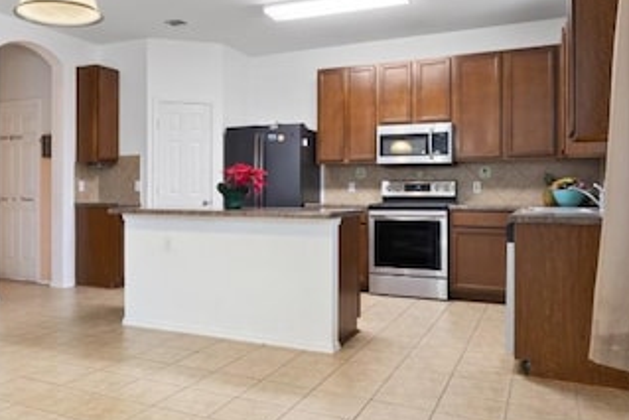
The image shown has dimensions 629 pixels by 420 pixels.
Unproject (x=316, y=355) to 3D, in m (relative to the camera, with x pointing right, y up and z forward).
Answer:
(-0.01, -0.96, 3.98)

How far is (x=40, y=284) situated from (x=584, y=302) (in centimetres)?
551

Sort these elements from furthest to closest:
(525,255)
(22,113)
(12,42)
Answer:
1. (22,113)
2. (12,42)
3. (525,255)

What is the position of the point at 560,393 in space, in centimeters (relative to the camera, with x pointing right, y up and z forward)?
(129, -99, 347)

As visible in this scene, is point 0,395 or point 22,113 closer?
point 0,395

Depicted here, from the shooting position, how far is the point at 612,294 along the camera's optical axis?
2.86m

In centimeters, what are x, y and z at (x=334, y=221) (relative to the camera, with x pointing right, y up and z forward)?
(11, -8, 405)

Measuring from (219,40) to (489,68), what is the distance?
2914mm

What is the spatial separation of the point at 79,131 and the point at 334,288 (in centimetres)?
397

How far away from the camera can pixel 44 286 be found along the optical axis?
20.9 feet

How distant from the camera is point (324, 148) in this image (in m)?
6.96

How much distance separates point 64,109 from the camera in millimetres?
6299

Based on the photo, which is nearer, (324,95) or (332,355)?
(332,355)

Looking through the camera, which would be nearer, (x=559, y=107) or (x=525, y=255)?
(x=525, y=255)

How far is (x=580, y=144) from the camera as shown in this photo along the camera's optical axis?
3805mm

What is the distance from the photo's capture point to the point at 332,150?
22.7ft

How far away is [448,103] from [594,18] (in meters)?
3.16

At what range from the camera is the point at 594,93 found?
3.38 m

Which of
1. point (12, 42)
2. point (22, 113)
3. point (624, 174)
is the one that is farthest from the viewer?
point (22, 113)

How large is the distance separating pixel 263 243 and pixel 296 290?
0.41 meters

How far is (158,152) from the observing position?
6617 mm

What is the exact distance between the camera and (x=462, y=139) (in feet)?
21.2

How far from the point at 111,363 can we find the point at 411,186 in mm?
4168
